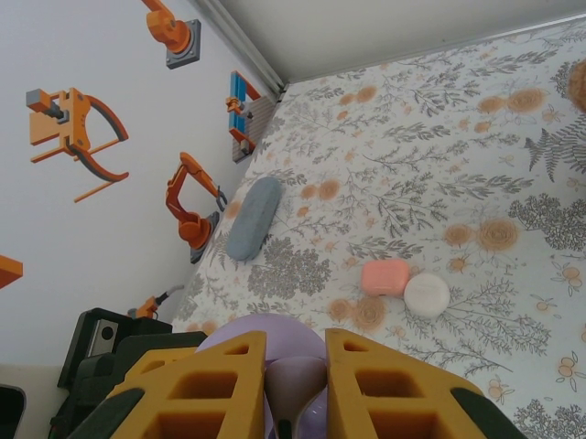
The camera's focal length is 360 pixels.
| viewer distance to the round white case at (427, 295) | 39.5cm |
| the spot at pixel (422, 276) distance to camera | 41.1cm |
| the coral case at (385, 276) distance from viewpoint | 43.5cm |
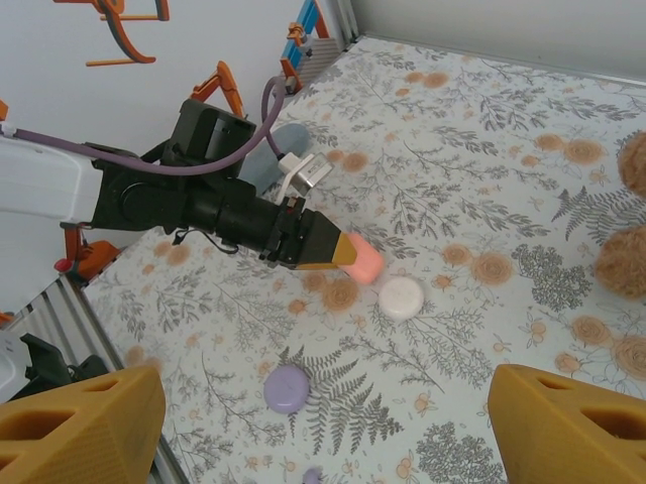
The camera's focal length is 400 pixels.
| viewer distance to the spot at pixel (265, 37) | 74.9cm |
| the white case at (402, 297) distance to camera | 42.7cm |
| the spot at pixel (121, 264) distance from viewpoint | 64.9cm |
